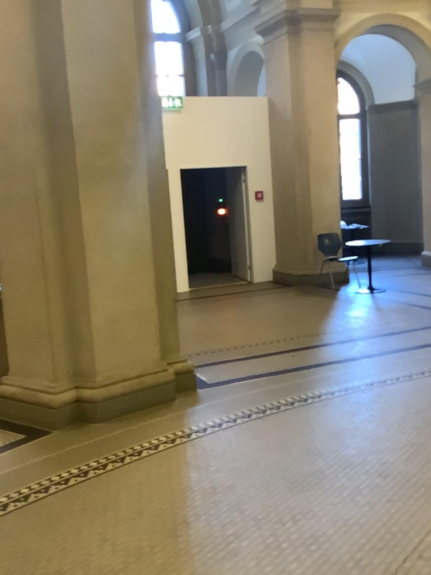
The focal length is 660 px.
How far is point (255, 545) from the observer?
9.57 ft

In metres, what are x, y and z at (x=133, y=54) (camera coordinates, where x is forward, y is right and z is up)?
(4.66, -0.59, 1.66)

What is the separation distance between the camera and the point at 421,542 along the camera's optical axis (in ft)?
9.25

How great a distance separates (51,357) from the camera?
15.6ft

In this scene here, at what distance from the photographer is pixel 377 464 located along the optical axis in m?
3.63

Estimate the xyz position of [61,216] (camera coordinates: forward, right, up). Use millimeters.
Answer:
(4682, -1088, 499)

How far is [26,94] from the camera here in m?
4.57

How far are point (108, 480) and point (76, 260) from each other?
1.65 meters

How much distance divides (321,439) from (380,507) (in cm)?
93

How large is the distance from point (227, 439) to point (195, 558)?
135 cm

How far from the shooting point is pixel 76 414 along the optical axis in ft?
15.5

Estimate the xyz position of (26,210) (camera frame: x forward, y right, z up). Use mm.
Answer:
(4721, -1340, 547)

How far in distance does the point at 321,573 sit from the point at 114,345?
2.58 meters

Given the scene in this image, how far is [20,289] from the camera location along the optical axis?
15.9ft

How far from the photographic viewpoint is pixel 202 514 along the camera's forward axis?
3238 millimetres

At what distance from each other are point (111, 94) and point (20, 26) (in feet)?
2.45

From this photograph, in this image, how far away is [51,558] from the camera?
2.94 m
